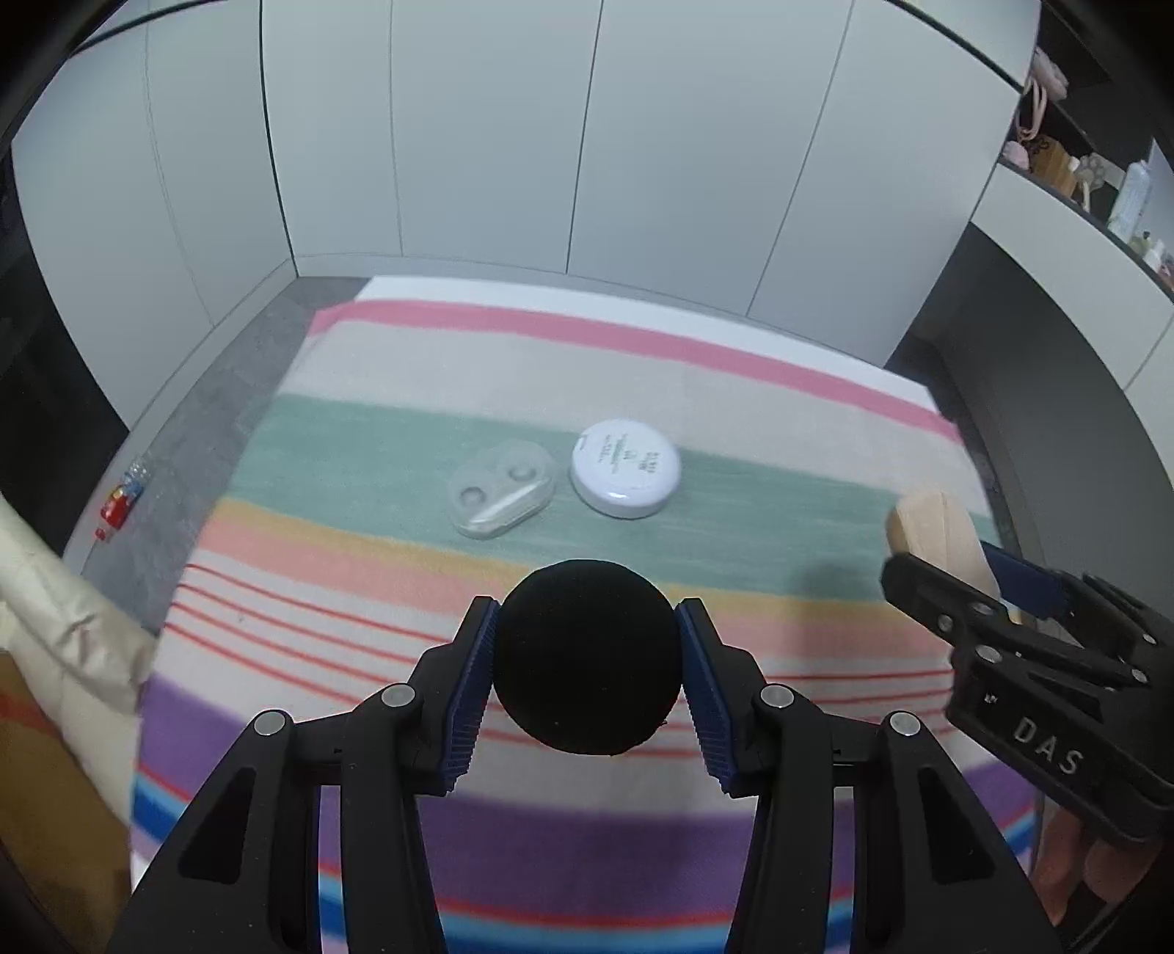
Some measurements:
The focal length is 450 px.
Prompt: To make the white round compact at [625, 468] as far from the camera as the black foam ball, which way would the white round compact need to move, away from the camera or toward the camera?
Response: toward the camera

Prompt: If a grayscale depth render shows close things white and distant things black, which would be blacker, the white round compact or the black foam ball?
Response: the white round compact

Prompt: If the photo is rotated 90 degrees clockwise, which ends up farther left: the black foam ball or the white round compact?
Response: the black foam ball

